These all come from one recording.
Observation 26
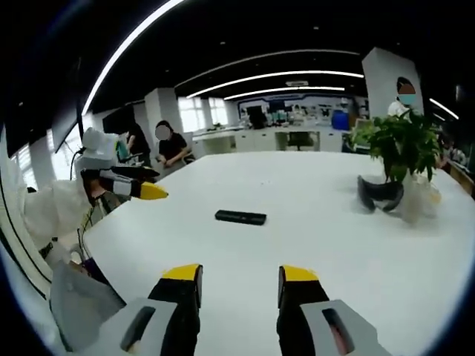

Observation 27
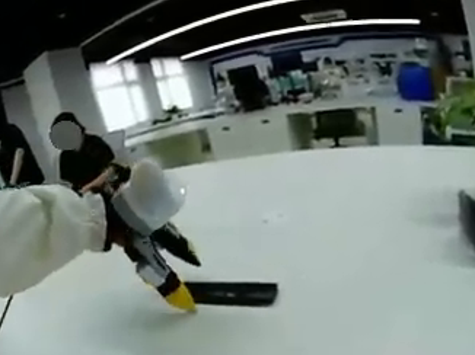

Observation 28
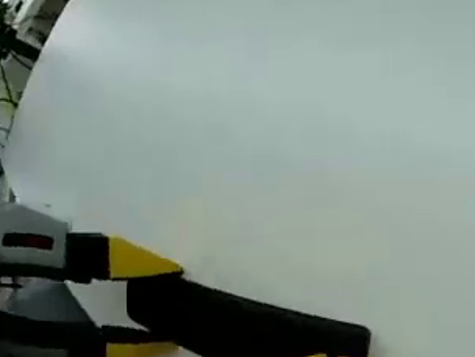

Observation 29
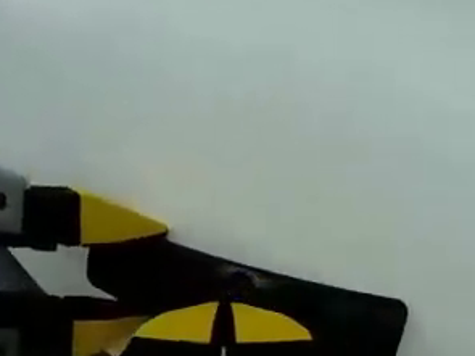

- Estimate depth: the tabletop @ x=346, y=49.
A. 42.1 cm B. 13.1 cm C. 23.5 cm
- B
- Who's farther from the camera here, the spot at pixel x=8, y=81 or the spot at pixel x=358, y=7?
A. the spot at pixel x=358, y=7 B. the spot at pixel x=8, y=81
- B
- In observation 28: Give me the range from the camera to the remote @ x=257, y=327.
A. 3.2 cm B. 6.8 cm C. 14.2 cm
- C
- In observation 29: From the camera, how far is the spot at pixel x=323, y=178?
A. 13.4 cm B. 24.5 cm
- A
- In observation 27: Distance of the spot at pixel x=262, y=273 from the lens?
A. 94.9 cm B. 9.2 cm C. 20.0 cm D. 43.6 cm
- D
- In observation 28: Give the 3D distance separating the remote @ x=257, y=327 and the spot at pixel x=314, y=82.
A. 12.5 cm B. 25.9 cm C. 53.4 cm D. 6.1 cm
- A
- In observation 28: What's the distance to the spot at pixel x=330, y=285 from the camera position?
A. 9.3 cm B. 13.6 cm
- B
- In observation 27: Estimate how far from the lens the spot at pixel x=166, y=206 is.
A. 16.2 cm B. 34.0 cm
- B
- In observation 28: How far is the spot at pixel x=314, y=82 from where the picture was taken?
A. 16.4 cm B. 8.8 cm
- A
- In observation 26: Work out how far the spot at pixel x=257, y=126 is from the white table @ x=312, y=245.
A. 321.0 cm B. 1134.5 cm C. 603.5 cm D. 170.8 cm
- A
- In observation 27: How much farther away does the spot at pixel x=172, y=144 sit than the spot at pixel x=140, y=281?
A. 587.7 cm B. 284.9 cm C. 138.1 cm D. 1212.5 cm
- B
